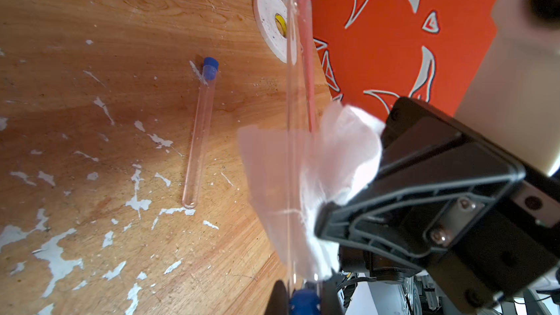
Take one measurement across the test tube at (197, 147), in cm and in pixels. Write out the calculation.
Physical size ≈ 15.9 cm
Edge pixels: (189, 208), (211, 57)
Apparent size = √((211 - 189)² + (208 - 57)²) = 153 px
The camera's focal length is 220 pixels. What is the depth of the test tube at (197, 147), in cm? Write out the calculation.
Depth = focal length × physical size / apparent size = 220 × 15.9 / 153 = 22.9 cm
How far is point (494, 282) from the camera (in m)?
0.11
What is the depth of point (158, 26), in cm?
22.3
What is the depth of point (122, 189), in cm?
17.3
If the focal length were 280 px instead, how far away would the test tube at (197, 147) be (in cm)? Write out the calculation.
Depth = focal length × physical size / apparent size = 280 × 15.9 / 153 = 29.1 cm
